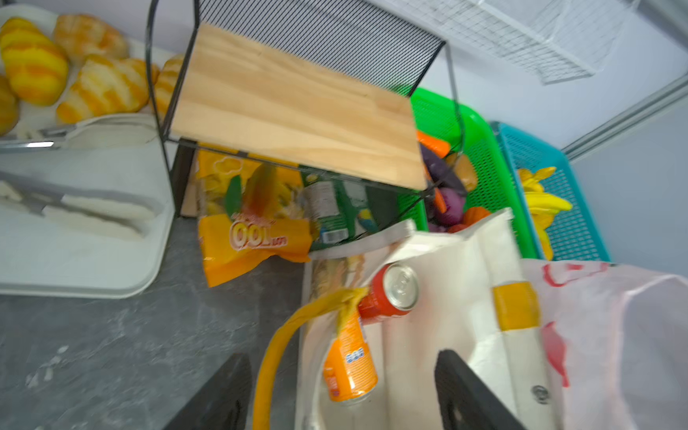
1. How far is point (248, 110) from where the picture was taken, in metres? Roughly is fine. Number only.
0.27
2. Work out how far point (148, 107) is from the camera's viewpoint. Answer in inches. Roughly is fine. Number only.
15
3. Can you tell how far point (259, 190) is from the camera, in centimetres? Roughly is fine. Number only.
34
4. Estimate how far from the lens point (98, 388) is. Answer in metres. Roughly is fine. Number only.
0.26
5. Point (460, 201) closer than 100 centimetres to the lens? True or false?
True.
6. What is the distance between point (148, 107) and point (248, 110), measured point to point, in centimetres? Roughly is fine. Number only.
23
